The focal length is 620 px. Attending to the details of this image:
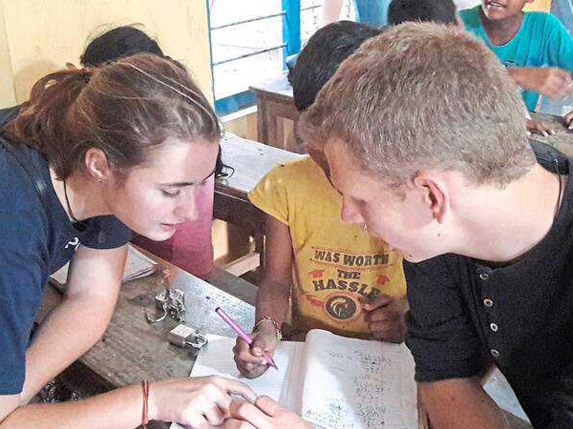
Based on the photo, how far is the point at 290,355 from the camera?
1.18 metres

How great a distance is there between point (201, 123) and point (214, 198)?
46.9 inches

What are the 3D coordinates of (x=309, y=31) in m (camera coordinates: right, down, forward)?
(0.14, -1.07, 3.65)

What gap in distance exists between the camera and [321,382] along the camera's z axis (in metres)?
1.07

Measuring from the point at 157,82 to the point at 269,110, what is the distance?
6.78 ft

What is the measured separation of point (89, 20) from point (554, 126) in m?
1.78

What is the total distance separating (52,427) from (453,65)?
0.81 m

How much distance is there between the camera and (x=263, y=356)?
1111mm

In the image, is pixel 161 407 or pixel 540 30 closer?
pixel 161 407

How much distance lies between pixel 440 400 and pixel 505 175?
43 cm

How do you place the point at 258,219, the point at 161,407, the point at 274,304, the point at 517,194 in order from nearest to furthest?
the point at 517,194
the point at 161,407
the point at 274,304
the point at 258,219

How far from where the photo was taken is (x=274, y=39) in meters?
3.50

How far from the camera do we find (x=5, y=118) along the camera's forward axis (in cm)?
111

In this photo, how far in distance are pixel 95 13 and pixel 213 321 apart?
1353 mm

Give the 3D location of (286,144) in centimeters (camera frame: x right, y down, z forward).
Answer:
(0, -38, 335)

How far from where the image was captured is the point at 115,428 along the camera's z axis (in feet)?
3.35

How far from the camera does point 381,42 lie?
808 mm

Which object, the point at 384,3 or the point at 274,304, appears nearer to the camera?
the point at 274,304

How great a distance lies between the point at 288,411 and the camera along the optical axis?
38.4 inches

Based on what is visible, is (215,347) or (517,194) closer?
(517,194)

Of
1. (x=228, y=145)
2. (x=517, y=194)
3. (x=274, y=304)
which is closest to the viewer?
(x=517, y=194)

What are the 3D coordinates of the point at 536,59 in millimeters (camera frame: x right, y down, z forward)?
(1106, -687, 2754)

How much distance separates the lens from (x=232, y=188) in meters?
2.17
